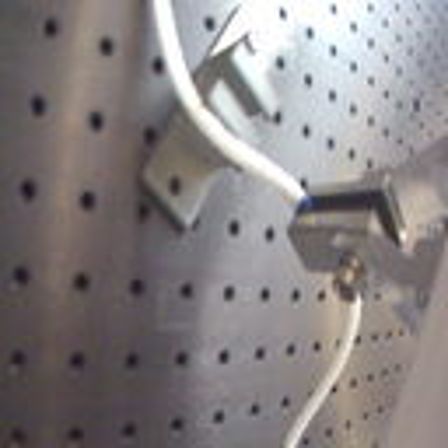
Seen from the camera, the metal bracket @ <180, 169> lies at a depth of 6.1 in.
